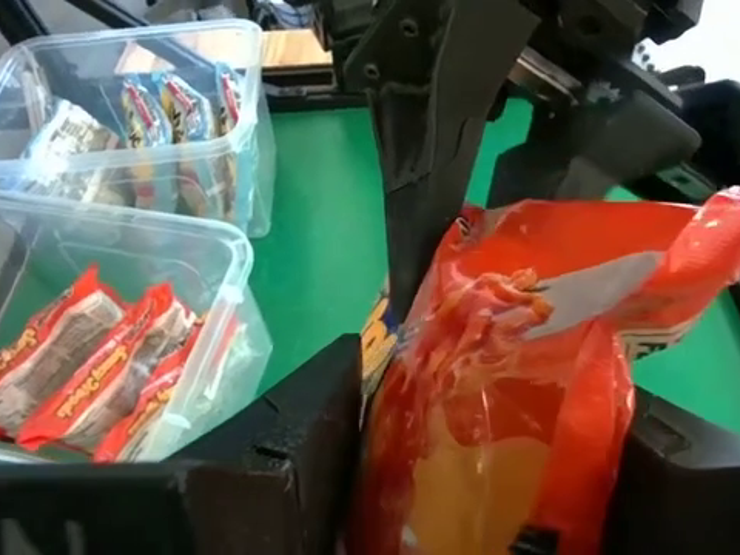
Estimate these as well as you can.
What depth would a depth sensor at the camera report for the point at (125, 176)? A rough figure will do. approximately 44cm
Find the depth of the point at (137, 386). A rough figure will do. approximately 37cm
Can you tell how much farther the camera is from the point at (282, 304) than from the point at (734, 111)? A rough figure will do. approximately 36cm
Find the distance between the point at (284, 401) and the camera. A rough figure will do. approximately 7cm
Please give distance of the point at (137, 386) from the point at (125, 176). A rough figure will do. approximately 19cm
